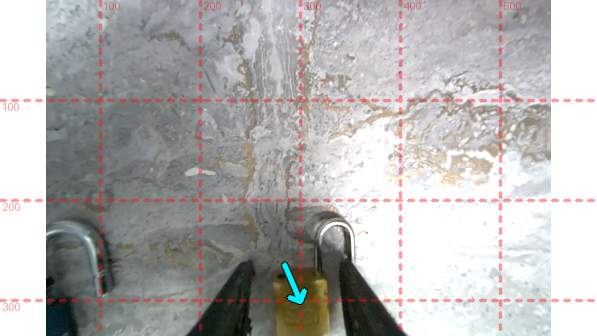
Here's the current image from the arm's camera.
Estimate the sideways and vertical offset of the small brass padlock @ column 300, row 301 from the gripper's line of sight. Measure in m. right: 0.002, down: 0.005
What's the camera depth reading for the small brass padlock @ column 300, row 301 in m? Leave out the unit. 0.090
